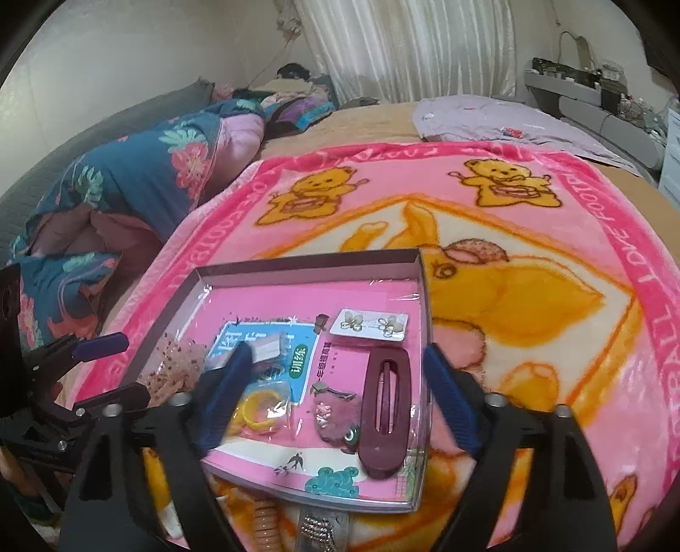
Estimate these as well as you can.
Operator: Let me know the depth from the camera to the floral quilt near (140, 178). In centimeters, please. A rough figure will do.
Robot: Approximately 40 centimeters.
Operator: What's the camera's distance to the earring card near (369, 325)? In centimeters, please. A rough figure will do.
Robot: Approximately 22 centimeters.
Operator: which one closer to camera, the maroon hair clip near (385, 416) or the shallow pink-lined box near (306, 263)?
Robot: The maroon hair clip.
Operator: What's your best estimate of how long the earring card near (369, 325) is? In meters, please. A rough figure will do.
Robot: Approximately 0.07 meters.
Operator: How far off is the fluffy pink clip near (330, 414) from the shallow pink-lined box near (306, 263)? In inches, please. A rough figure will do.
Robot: Approximately 7 inches.
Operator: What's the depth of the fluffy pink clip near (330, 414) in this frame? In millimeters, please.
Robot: Approximately 156 millimeters.
